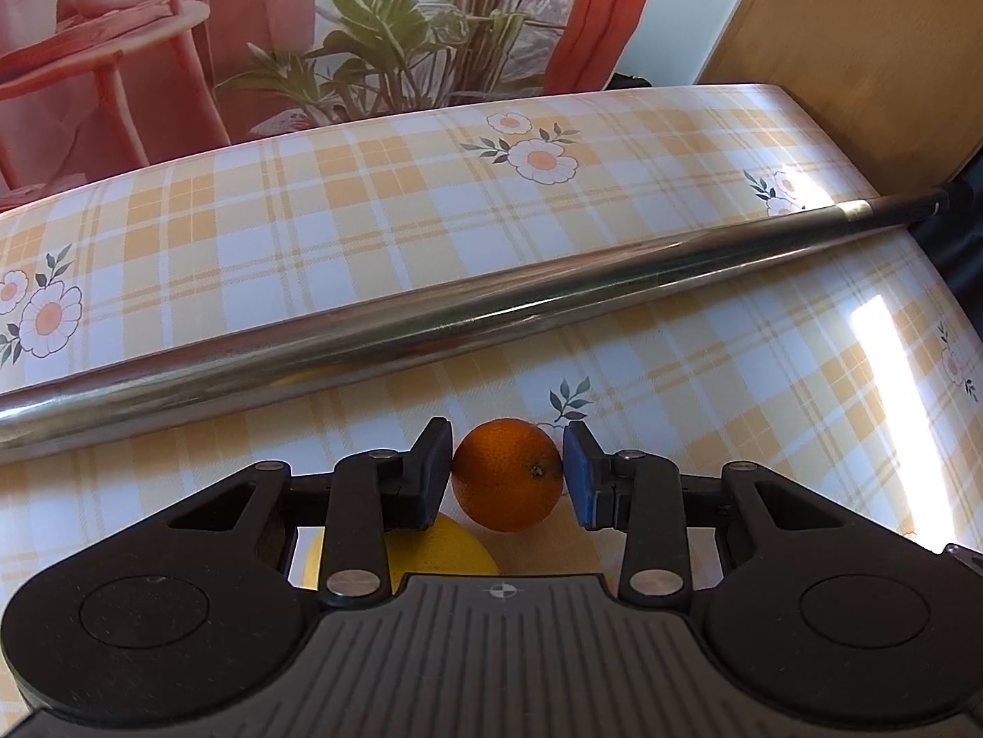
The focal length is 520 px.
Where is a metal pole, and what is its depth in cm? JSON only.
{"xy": [294, 358], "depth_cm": 15.4}
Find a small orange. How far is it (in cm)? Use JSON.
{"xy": [508, 469], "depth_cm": 13.0}
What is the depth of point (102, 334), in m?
0.159
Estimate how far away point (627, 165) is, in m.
0.263
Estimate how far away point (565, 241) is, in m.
0.225
